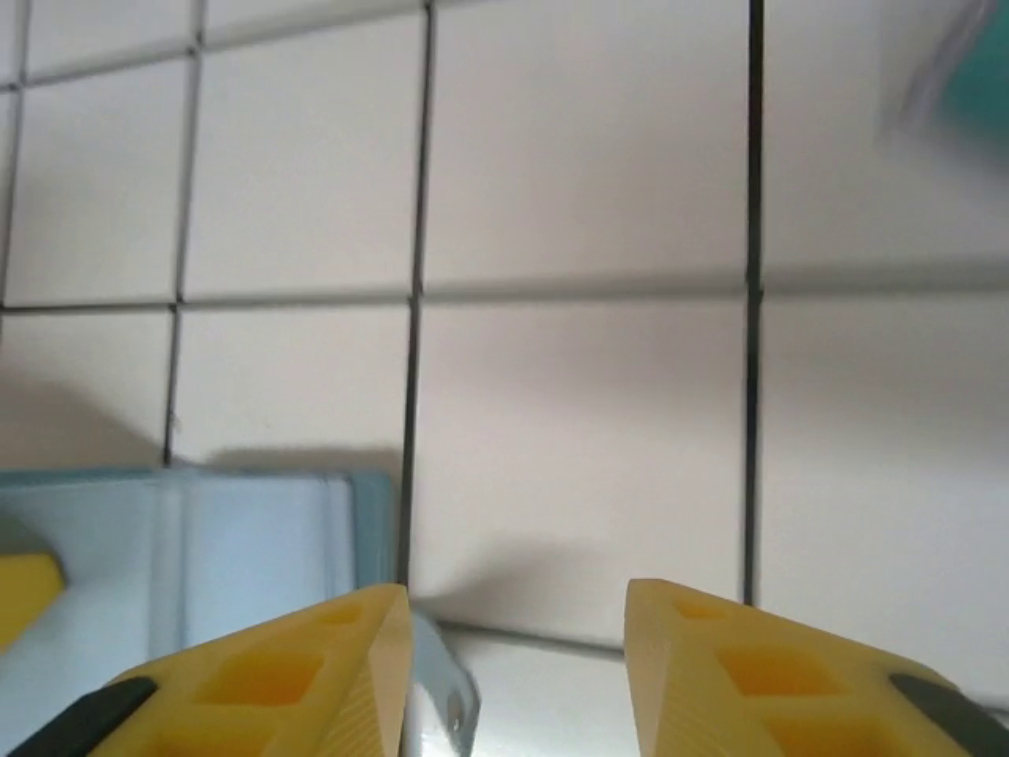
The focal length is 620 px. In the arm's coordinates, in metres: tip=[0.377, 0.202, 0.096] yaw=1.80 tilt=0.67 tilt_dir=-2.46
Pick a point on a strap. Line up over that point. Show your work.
Strap: at (445, 694)
Spot straight below the gripper: (617, 545)
Offset right in the picture ~ -0.051 m
Offset up in the picture ~ -0.043 m
Picture right, in the arm's axes = (cos(yaw), sin(yaw)) = (cos(1.80), sin(1.80)) = (-0.227, 0.974)
Picture up, in the arm's axes = (-sin(yaw), cos(yaw)) = (-0.974, -0.227)
Move = offset right * picture right + offset up * picture up = -0.051 * (-0.227, 0.974) + (-0.043) * (-0.974, -0.227) = (0.053, -0.040) m
Goal = tip + move = (0.377, 0.202) + (0.053, -0.040) = (0.430, 0.162) m
Distance to move = sqrt(0.053**2 + (-0.040)**2) = 0.066 m
Lined up already (within 0.02 m)? 0.066 >= 0.02, so no
